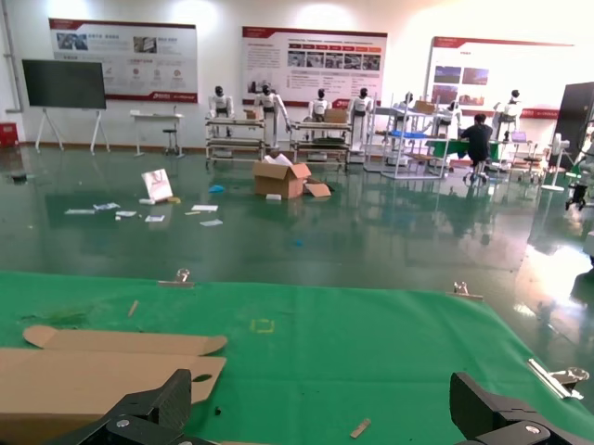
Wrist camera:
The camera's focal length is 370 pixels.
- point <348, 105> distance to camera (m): 6.88
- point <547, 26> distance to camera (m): 6.30
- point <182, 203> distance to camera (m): 4.25
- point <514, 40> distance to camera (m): 6.39
